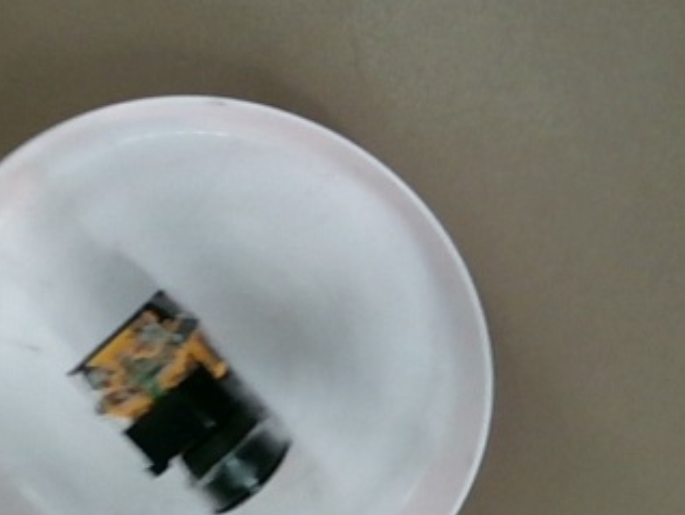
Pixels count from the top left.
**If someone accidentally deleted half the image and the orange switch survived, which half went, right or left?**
right

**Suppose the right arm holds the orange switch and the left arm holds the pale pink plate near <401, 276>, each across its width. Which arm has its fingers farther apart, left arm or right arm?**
left arm

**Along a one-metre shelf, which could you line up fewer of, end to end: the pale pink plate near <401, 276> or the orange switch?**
the pale pink plate

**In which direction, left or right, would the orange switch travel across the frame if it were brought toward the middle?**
right

